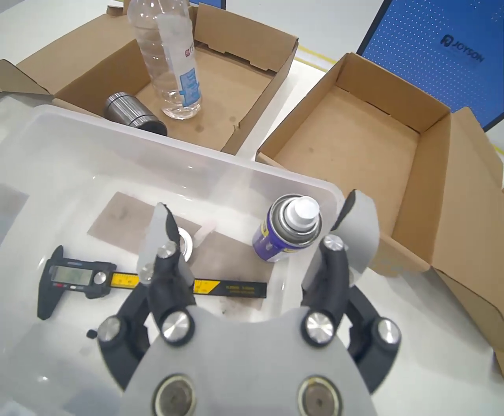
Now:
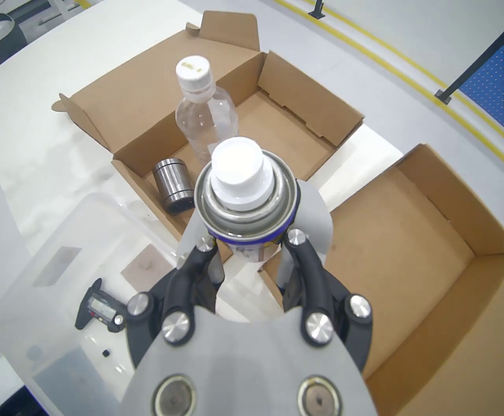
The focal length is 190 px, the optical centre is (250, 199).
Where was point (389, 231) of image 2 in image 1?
[348, 129]
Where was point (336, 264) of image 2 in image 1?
[317, 162]
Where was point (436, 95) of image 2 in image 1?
hidden
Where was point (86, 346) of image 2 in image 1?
[59, 338]
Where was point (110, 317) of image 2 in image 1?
[86, 281]
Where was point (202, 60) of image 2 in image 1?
out of view
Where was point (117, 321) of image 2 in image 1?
[98, 280]
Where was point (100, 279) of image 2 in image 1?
[60, 247]
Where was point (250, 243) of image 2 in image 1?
moved
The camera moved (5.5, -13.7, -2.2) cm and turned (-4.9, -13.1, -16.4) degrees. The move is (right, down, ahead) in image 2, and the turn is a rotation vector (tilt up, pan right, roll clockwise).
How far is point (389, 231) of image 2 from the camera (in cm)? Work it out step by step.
In image 1: (348, 129)
Lens distortion: small
Corrected for the turn = (348, 129) rotated by (4.9, 13.1, 16.4) degrees = (439, 140)
Shift in y = 140 - 231 = -91 px
Pixels from centre = 140 - 199 = -59 px
Depth = (focal length * move down - pixels from centre * move ahead) / shift = (190 * (-13.7) - (-59) * (-2.2)) / (-91) = (-2603 - 129.8) / (-91) = -2732.8 / (-91) = 30.0 cm
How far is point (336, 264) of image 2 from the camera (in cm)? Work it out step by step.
In image 1: (317, 162)
Lens distortion: small
Corrected for the turn = (317, 162) rotated by (4.9, 13.1, 16.4) degrees = (384, 170)
Shift in y = 170 - 264 = -94 px
Pixels from centre = 170 - 199 = -29 px
Depth = (focal length * move down - pixels from centre * move ahead) / shift = (190 * (-13.7) - (-29) * (-2.2)) / (-94) = (-2603 - 63.8) / (-94) = -2666.8 / (-94) = 28.4 cm
